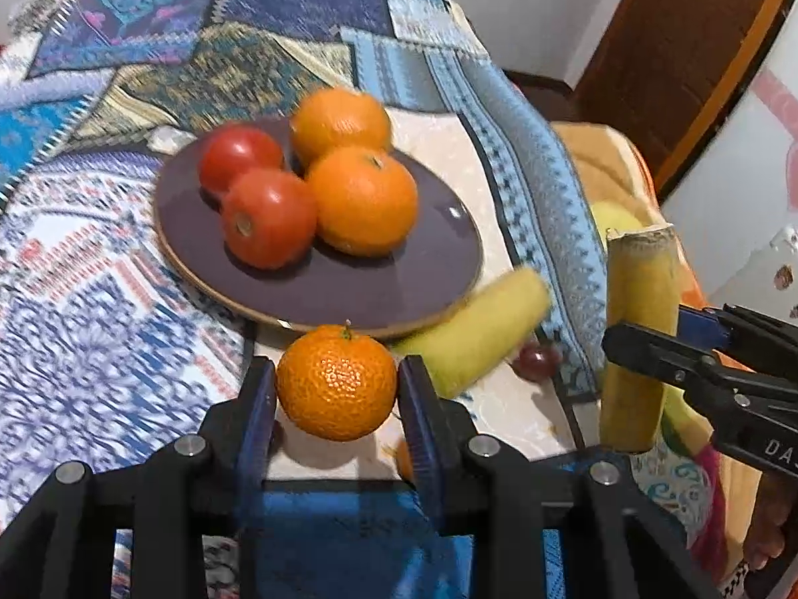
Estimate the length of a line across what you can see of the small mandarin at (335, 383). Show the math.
Real size ≈ 3.4 cm
Opposite edges: (334, 441), (338, 325)
Size in the image = √((338 - 334)² + (441 - 325)²) = 116 px
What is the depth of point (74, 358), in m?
0.155
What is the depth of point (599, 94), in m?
1.712
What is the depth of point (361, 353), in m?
0.113
